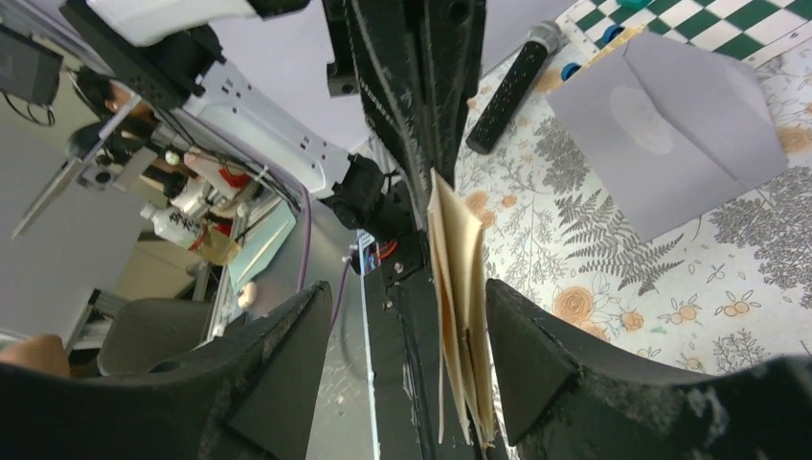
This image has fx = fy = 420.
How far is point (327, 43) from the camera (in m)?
0.742
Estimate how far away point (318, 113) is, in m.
0.836
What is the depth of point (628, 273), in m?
0.397
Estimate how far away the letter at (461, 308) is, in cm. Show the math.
Physical size ≈ 1.5 cm
Endpoints: (438, 310), (484, 307)
Size in pixels = √((484 - 438)² + (310 - 307)²) = 46 px
Depth = focal length · physical size / size in pixels = 420 · 1.5 / 46 = 13.7 cm
